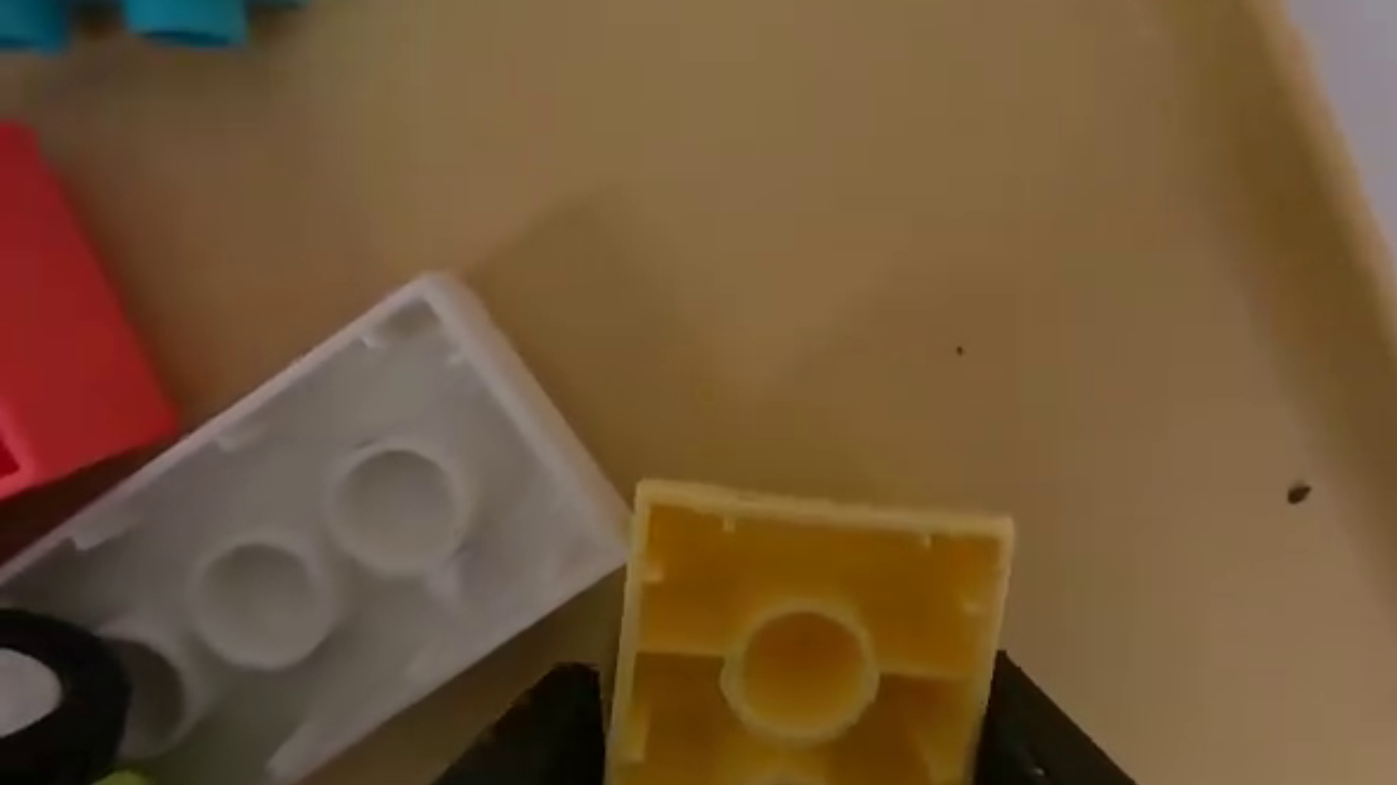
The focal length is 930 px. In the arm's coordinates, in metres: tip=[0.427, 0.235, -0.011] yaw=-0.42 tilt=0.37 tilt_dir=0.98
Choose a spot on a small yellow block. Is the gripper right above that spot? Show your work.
Small yellow block: pixel (809, 563)
Where the gripper would land: (781, 708)
Gap right in the picture: about 0.002 m
Gap up in the picture: about 0.020 m
Picture right, in the arm's axes = (cos(yaw), sin(yaw)) = (cos(-0.42), sin(-0.42)) = (0.913, -0.408)
Picture up, in the arm's axes = (-sin(yaw), cos(yaw)) = (0.408, 0.913)
Move = gap right * picture right + gap up * picture up = 0.002 * (0.913, -0.408) + 0.020 * (0.408, 0.913) = (0.010, 0.017) m
Goal = tip + move = (0.427, 0.235) + (0.010, 0.017) = (0.437, 0.252) m
Distance to move = sqrt(0.010^2 + 0.017^2) = 0.01972 m
Lined up (within 0.02 m)? 0.01972 < 0.02, so yes
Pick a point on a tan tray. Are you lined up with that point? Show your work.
Tan tray: pixel (946, 152)
Where the gripper would land: (781, 708)
Gap right in the picture: about 0.018 m
Gap up in the picture: about 0.057 m
Picture right, in the arm's axes = (cos(yaw), sin(yaw)) = (cos(-0.42), sin(-0.42)) = (0.913, -0.408)
Picture up, in the arm's axes = (-sin(yaw), cos(yaw)) = (0.408, 0.913)
Move = gap right * picture right + gap up * picture up = 0.018 * (0.913, -0.408) + 0.057 * (0.408, 0.913) = (0.040, 0.045) m
Goal = tip + move = (0.427, 0.235) + (0.040, 0.045) = (0.467, 0.280) m
Distance to move = sqrt(0.040^2 + 0.045^2) = 0.060 m
Lined up (within 0.02 m)? 0.060 >= 0.02, so no
